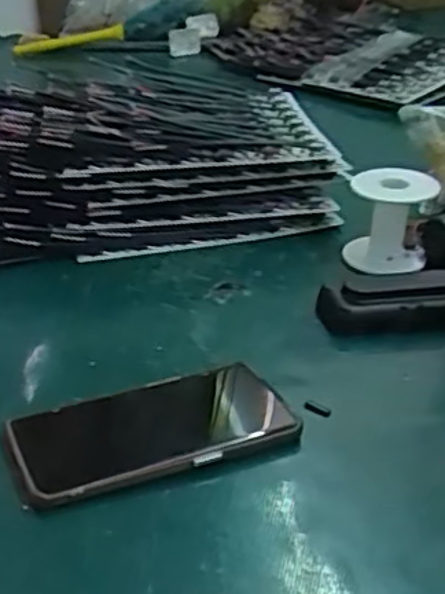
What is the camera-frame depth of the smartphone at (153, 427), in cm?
45.3
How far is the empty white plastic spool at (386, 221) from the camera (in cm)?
61.3
